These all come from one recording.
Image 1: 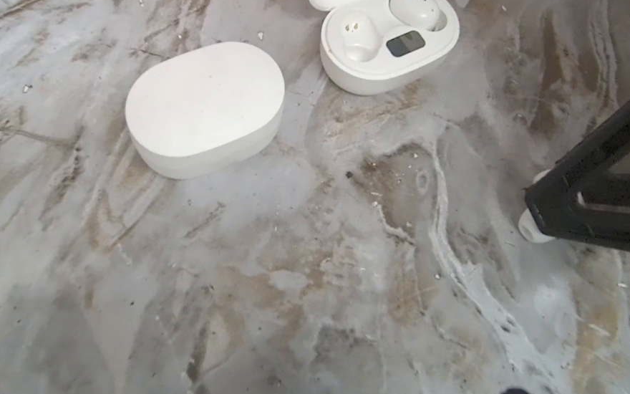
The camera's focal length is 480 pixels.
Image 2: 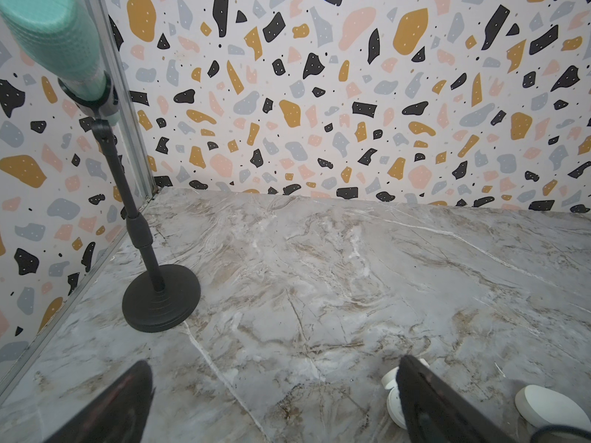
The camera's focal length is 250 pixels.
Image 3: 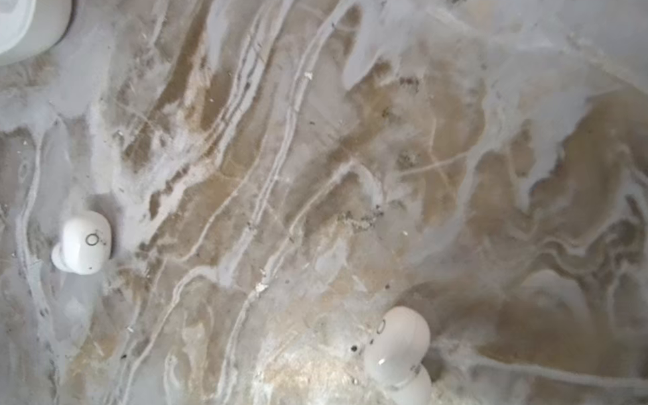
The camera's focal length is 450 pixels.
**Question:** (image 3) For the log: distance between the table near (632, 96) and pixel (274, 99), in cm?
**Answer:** 9.7 cm

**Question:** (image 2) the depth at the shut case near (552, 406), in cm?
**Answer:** 29.9 cm

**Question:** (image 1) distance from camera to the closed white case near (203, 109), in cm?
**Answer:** 16.6 cm

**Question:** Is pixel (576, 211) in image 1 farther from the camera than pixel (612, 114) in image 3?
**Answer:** yep

